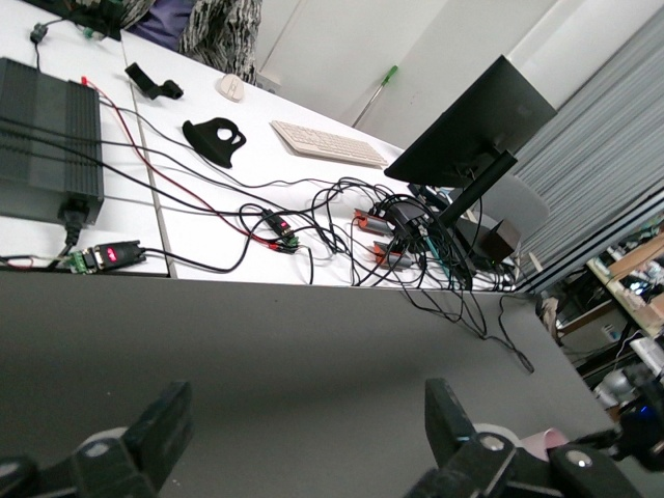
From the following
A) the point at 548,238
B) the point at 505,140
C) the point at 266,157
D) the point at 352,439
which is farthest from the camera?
the point at 548,238

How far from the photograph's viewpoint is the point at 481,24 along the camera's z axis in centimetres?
218.3

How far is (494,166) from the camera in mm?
981

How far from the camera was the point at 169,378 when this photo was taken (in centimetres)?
45.9

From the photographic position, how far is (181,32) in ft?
4.28

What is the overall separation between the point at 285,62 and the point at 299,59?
81 mm

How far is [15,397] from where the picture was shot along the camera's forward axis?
36.3cm

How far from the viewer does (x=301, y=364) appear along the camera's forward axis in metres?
0.59

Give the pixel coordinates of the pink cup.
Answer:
[540,443]

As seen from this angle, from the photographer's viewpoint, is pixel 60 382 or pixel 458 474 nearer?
pixel 458 474

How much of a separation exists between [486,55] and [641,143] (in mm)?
924

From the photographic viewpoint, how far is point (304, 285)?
70.7 cm

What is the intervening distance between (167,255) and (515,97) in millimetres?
768

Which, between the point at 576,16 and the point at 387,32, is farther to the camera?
the point at 387,32

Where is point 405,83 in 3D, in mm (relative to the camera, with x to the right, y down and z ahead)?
(441, -1076, 2538)

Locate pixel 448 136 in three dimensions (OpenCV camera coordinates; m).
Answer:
(0.241, -0.248, 0.853)

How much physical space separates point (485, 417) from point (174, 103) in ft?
2.94

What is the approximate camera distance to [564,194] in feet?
7.57
